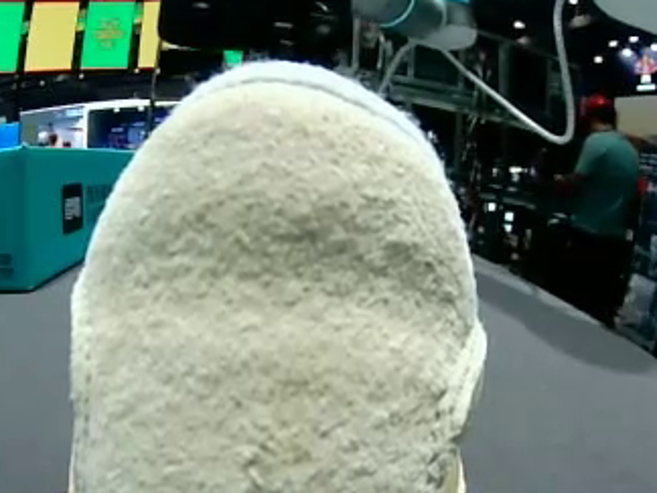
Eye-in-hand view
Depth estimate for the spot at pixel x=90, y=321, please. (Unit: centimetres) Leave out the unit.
5.7

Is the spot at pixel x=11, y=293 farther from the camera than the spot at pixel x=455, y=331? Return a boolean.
True

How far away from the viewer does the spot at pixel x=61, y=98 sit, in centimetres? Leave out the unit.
495.9

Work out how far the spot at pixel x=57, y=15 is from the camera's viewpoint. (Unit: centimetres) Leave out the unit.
467.7

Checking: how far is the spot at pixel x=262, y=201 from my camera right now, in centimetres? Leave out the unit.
5.9

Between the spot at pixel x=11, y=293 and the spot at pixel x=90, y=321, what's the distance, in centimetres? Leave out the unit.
38.3

